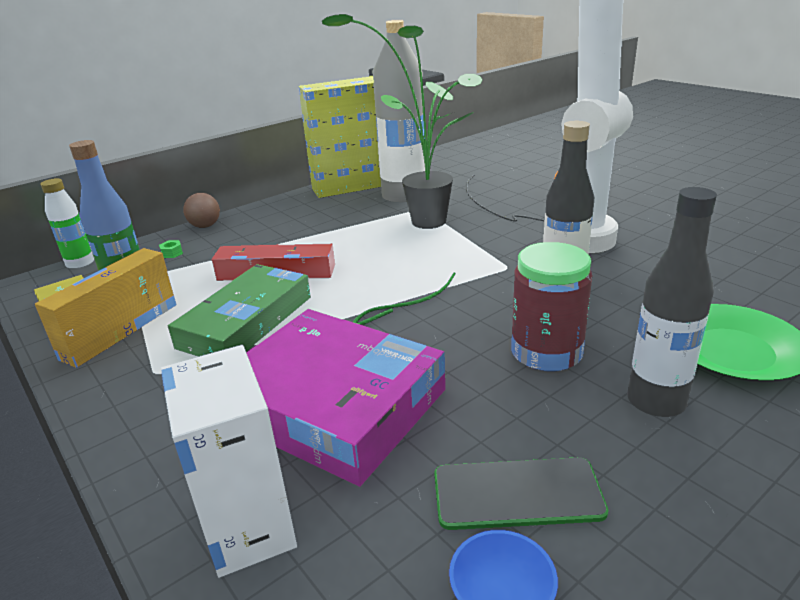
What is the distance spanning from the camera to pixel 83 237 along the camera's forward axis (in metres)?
1.004

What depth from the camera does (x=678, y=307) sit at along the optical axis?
570mm

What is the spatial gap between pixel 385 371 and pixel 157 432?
252 mm

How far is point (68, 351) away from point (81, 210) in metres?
0.194

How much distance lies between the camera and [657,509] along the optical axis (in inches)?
21.12

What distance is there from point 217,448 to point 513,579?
0.817 feet

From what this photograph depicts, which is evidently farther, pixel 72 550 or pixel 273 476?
pixel 72 550

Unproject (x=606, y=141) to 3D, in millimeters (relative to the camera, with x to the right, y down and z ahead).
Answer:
(288, -221, 862)

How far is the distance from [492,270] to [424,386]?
331 mm

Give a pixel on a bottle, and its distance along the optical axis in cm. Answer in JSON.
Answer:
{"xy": [674, 311], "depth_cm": 57.3}

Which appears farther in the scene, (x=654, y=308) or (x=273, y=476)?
(x=654, y=308)

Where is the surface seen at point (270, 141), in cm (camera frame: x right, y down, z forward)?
(-27.0, -33.0, 129.1)

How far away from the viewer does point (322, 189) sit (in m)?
1.215

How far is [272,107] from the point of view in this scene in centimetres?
404.5

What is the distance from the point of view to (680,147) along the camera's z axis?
1.363 m

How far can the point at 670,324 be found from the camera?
581mm

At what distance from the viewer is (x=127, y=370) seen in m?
0.757
